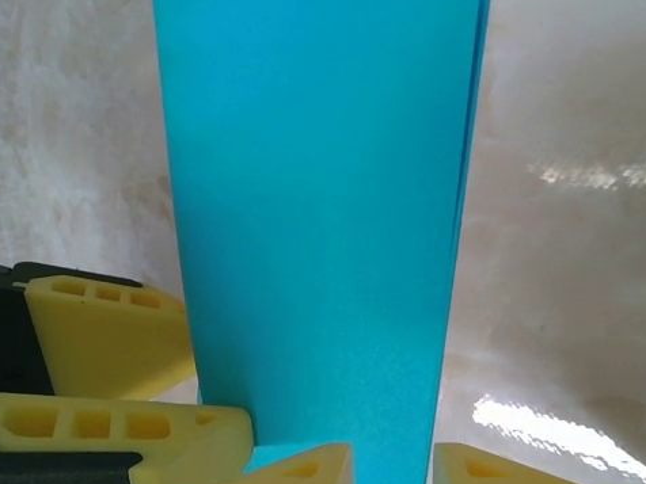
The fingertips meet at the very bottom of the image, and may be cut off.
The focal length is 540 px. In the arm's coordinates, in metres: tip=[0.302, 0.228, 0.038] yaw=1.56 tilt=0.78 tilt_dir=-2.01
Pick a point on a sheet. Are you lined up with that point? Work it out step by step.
Sheet: pixel (315, 206)
Where the gripper would land if it went straight down: (489, 411)
Gap right in the image ~ -0.032 m
Gap up in the image ~ 0.045 m
Image right, in the arm's axes = (cos(yaw), sin(yaw)) = (cos(1.56), sin(1.56)) = (0.011, 1.000)
Image up, in the arm's axes = (-sin(yaw), cos(yaw)) = (-1.000, 0.011)
Move = gap right * image right + gap up * image up = -0.032 * (0.011, 1.000) + 0.045 * (-1.000, 0.011) = (-0.045, -0.032) m
Goal = tip + move = (0.302, 0.228) + (-0.045, -0.032) = (0.257, 0.196) m
Length of the move = sqrt((-0.045)**2 + (-0.032)**2) = 0.055 m
Lined up (within 0.02 m)? 0.055 >= 0.02, so no
